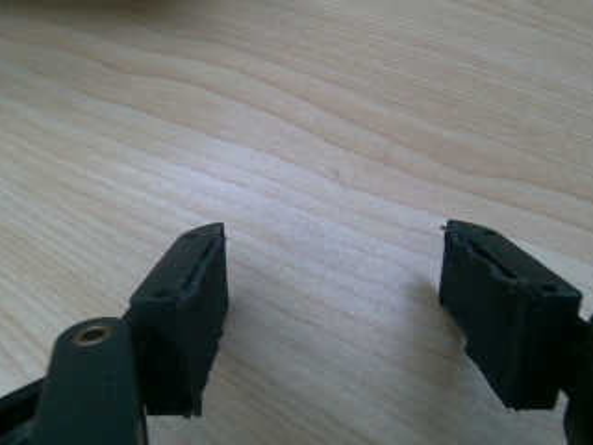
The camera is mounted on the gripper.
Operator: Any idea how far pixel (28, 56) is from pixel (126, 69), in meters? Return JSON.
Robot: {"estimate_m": 0.042}
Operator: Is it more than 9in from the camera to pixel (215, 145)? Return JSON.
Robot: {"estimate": false}
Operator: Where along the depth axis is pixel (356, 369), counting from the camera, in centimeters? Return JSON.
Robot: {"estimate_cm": 9.9}
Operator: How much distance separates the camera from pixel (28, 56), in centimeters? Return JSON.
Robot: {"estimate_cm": 16.2}
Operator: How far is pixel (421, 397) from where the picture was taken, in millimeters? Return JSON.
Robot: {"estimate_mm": 95}
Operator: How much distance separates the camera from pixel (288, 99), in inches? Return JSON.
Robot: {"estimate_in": 5.8}
